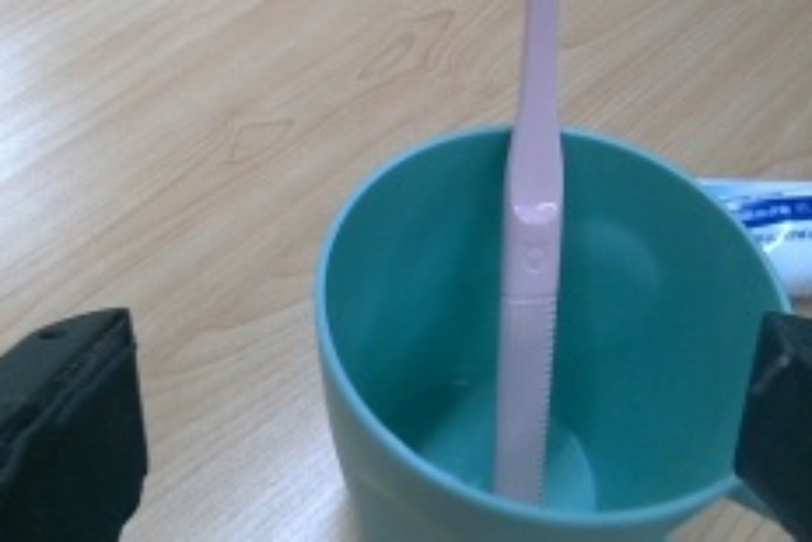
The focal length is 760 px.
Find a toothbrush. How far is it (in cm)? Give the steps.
Location: (533, 176)
Edge pixels: (507, 222), (563, 224)
Size in pixels = √((563 − 507)² + (224 − 222)²) = 56 px
Real size ≈ 1.2 cm
Distance from the camera = focal length × real size / size in pixels = 760 × 1.2 / 56 = 16.3 cm
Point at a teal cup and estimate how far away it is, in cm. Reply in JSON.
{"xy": [670, 288], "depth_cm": 16.9}
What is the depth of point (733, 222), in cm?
14.8
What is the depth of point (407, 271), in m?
0.18
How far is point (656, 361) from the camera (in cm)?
18.1
